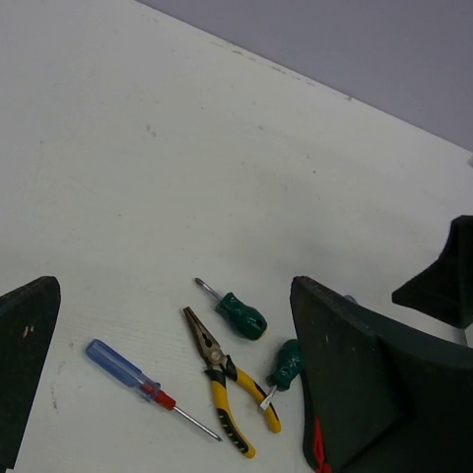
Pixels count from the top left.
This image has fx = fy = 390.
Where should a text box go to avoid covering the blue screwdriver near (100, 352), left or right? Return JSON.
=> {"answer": "right"}
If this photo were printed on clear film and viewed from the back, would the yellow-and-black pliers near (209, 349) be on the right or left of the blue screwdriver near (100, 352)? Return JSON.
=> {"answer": "left"}
